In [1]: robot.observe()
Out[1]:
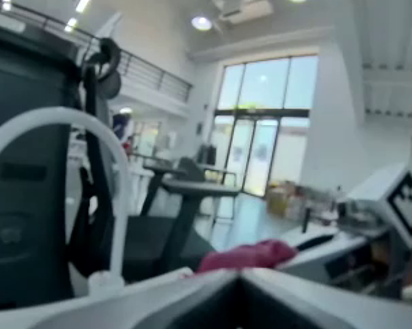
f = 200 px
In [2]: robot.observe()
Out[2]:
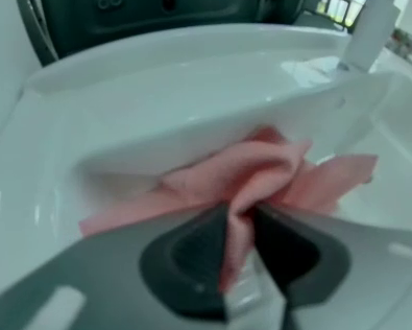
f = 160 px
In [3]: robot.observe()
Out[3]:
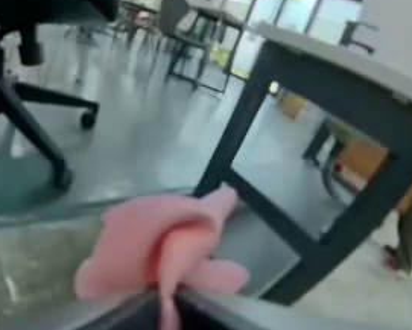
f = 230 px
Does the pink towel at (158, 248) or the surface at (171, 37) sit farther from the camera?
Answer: the surface at (171, 37)
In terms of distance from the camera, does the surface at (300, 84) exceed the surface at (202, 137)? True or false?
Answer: false
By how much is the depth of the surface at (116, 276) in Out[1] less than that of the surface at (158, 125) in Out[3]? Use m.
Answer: 0.69 meters
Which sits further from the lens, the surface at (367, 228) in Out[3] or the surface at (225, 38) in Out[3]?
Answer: the surface at (225, 38) in Out[3]
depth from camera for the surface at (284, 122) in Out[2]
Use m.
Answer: 0.13 meters
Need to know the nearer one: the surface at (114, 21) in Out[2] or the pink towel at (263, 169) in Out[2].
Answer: the pink towel at (263, 169) in Out[2]
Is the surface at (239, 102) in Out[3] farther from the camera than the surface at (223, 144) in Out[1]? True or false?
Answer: false
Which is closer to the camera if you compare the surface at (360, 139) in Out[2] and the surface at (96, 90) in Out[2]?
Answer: the surface at (96, 90) in Out[2]
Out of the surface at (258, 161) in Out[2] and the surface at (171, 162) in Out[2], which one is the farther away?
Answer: the surface at (171, 162) in Out[2]
